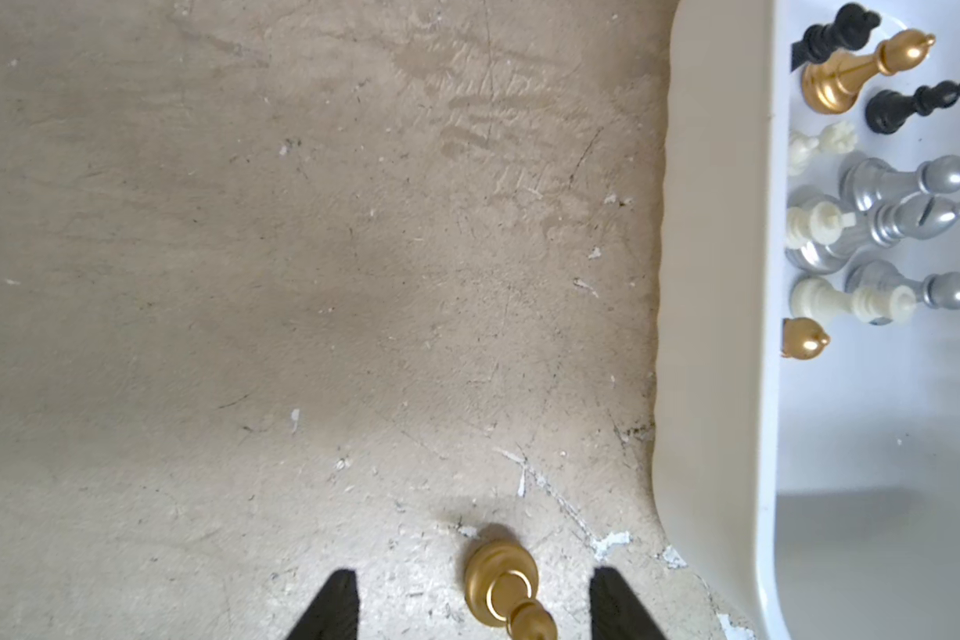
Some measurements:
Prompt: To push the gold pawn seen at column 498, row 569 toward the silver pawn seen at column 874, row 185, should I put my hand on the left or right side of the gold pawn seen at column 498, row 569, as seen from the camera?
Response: Left.

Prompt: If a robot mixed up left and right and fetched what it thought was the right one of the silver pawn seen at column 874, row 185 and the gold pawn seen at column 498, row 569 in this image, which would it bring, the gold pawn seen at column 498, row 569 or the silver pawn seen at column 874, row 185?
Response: The gold pawn.

